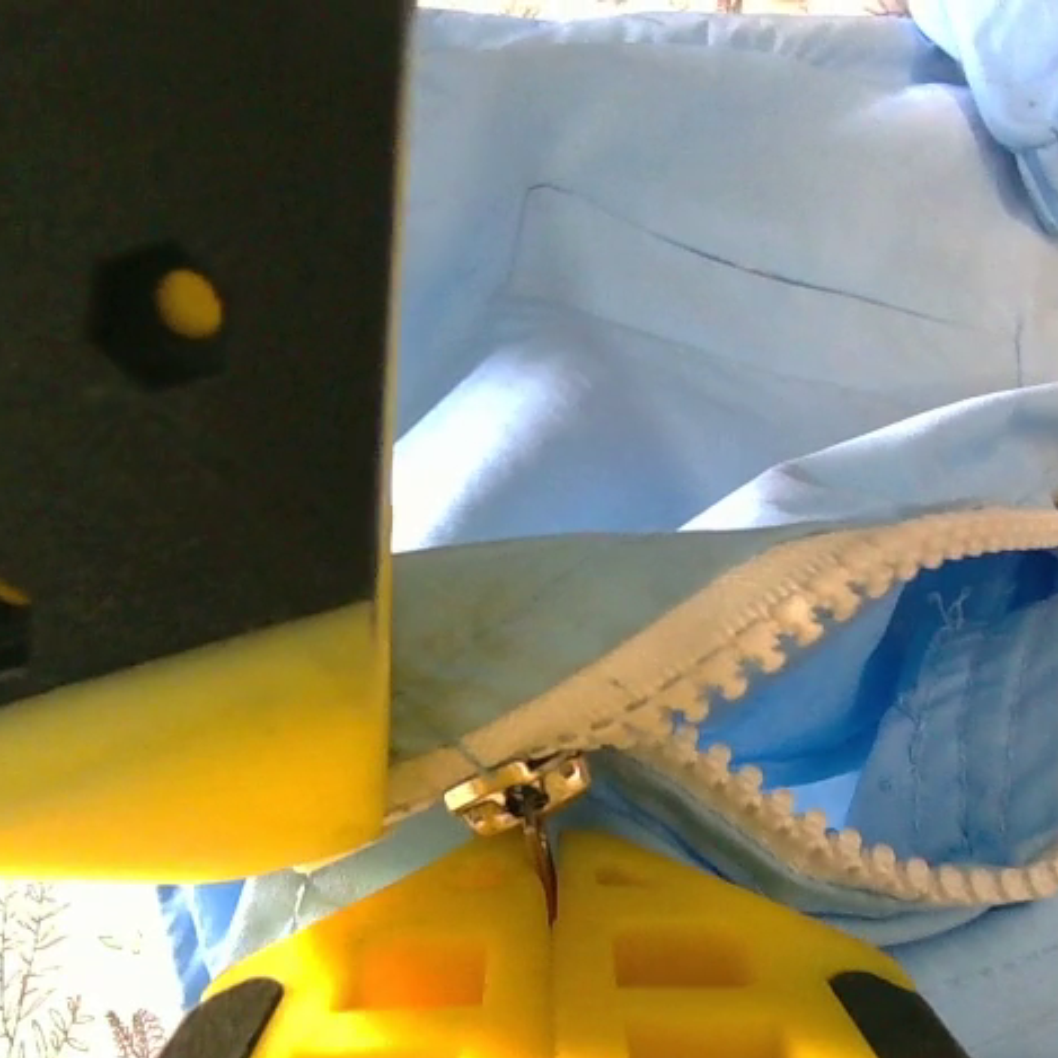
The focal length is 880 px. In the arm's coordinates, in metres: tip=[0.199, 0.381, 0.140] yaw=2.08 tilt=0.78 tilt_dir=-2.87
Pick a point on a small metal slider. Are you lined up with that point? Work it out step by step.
Small metal slider: at (519, 790)
Spot straight below the gripper: (438, 852)
Gap right in the image ≈ -0.007 m (measured in the arm's xy plane; from this camera angle, the point appears right of the landing spot)
Gap up in the image ≈ 0.008 m
Image right, in the arm's axes = (cos(yaw), sin(yaw)) = (cos(2.08), sin(2.08)) = (-0.487, 0.873)
Image up, in the arm's axes = (-sin(yaw), cos(yaw)) = (-0.873, -0.487)
Move = gap right × image right + gap up × image up = -0.007 × (-0.487, 0.873) + 0.008 × (-0.873, -0.487) = (-0.004, -0.010) m
Target = tip + move = (0.199, 0.381) + (-0.004, -0.010) = (0.195, 0.371) m
Length of the move = √((-0.004)² + (-0.010)²) = 0.011 m
Lined up (within 0.02 m)? 0.011 < 0.02, so yes
